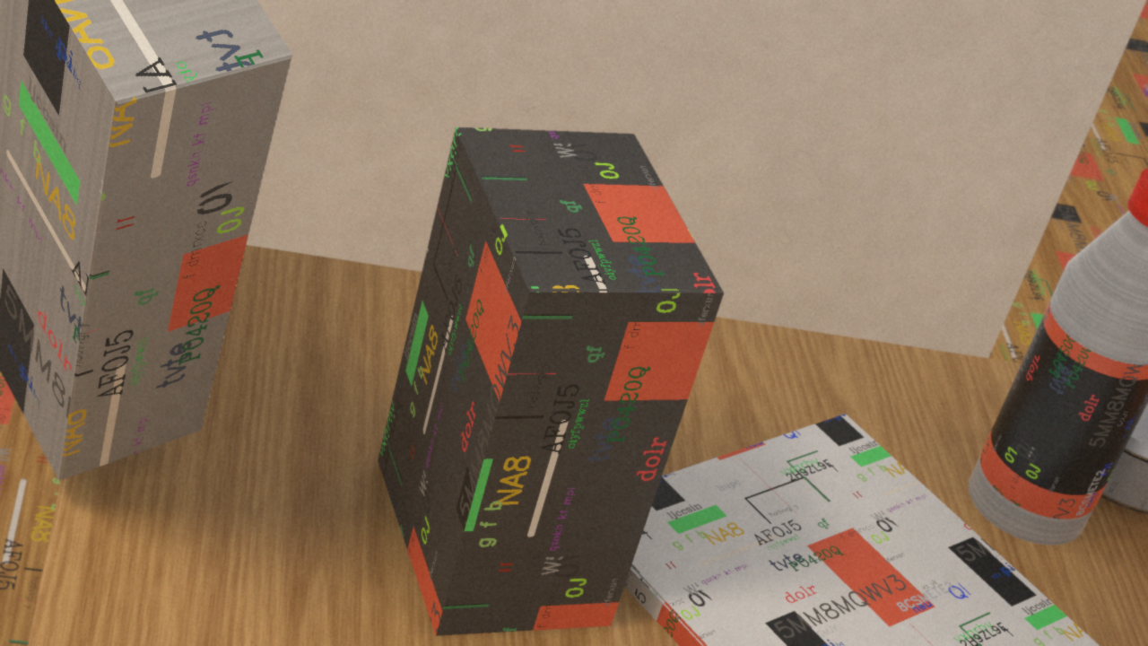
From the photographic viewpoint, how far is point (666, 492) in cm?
83.2

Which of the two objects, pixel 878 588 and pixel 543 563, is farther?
pixel 878 588

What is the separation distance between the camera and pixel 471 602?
74.7 centimetres

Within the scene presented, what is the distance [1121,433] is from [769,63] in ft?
1.653

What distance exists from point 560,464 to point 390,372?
0.564ft

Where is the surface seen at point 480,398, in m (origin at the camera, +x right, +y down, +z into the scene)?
(-0.032, 0.026, 0.707)

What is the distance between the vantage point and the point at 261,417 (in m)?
0.827

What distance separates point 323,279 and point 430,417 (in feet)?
0.564

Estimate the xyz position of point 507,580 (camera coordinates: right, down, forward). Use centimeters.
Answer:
(-2.4, 9.2, 74.5)

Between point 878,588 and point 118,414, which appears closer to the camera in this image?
point 118,414

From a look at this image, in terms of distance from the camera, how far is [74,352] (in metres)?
0.691

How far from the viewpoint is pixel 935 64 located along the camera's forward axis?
51.37 inches

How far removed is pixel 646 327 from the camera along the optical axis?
0.687 metres

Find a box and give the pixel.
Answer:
(542,378)

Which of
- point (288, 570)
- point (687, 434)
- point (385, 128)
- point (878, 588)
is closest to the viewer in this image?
point (288, 570)

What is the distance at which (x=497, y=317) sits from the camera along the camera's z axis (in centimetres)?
69.1

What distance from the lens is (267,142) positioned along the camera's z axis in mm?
649

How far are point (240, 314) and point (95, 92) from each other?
282 mm
